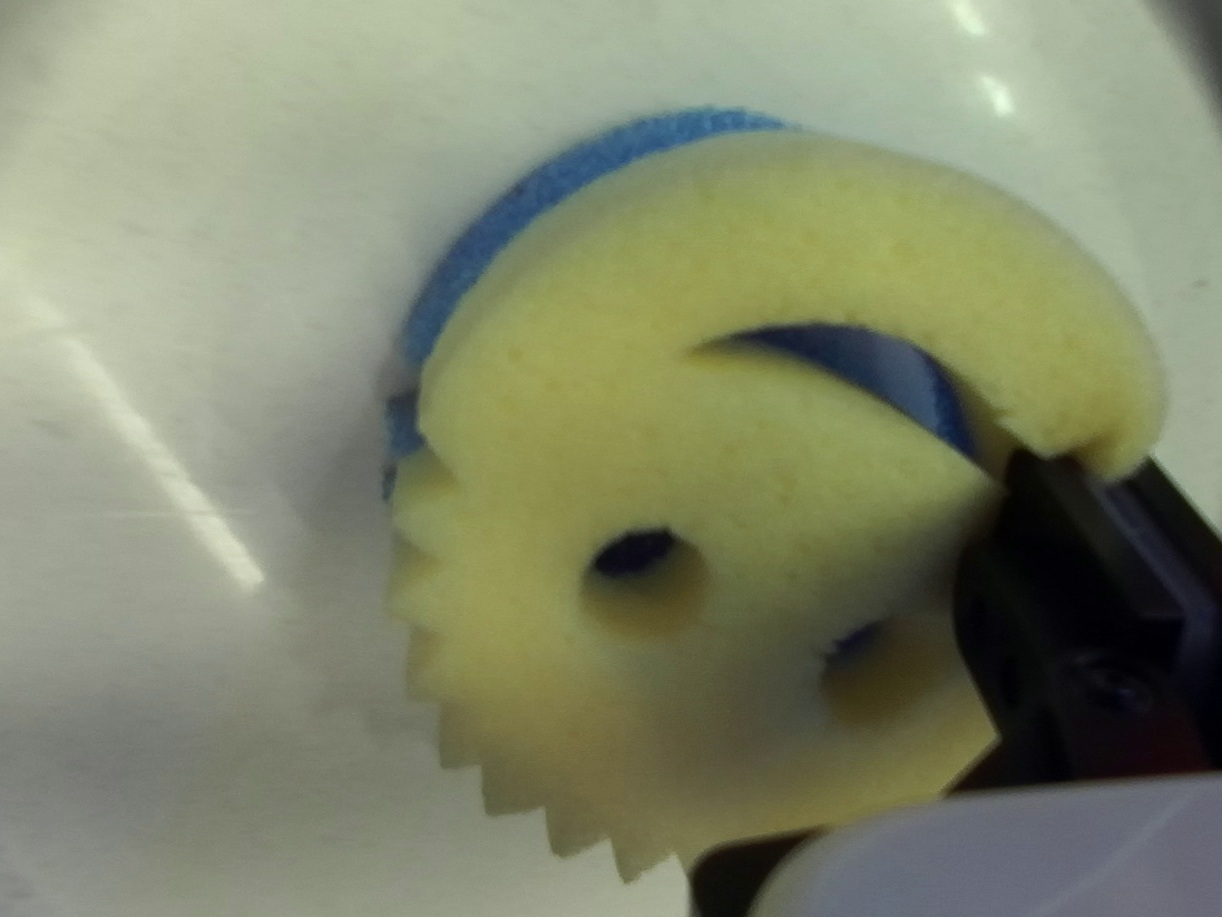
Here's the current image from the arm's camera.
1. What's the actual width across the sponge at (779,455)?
Around 2.9 inches.
